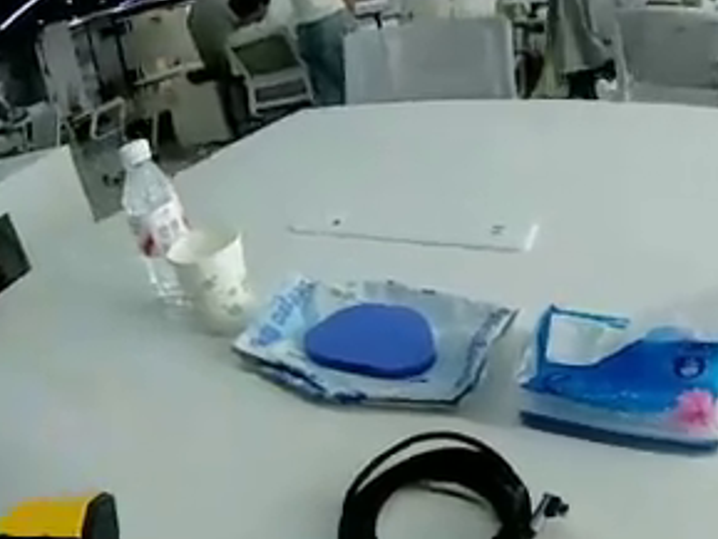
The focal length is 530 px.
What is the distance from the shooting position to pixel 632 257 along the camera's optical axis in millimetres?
462

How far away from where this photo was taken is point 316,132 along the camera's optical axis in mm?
1090

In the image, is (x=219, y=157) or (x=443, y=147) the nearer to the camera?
(x=443, y=147)

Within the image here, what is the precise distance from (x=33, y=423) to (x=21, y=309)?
30.6 cm

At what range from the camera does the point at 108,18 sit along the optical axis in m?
5.116

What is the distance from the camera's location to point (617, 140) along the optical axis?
2.450ft

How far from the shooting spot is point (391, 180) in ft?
2.499

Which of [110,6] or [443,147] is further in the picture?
[110,6]

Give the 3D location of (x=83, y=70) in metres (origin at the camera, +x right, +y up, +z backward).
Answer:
(-3.209, 2.244, -5.148)

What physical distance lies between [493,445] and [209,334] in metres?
0.302

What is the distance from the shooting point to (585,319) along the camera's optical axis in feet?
1.037

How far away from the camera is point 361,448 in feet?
1.118

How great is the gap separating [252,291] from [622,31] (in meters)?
1.917

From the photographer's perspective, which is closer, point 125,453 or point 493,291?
point 125,453

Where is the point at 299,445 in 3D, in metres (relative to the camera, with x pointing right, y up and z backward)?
(-0.043, -0.123, -0.354)

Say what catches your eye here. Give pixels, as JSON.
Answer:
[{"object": "coiled cable", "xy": [440, 522]}]

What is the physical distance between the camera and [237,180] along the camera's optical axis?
0.920 meters

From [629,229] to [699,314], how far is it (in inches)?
9.89
